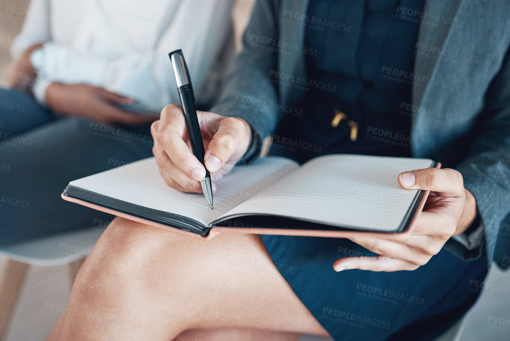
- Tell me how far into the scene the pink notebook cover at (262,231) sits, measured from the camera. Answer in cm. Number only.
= 27.2
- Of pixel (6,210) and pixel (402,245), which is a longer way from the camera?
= pixel (6,210)
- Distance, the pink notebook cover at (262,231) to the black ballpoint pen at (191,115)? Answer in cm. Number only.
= 12.5
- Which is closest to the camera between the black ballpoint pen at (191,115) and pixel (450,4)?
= black ballpoint pen at (191,115)
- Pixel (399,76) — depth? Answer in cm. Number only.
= 46.0
